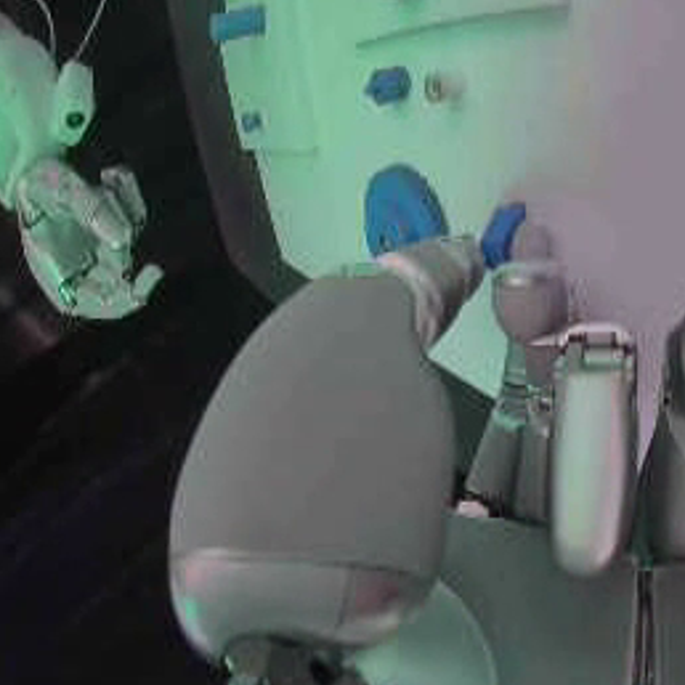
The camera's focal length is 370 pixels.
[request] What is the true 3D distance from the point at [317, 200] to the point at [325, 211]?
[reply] 12 mm
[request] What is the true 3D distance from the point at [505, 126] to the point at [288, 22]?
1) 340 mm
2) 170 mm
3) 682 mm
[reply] 2
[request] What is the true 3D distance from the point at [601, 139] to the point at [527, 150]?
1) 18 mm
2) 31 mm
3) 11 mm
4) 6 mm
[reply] 2
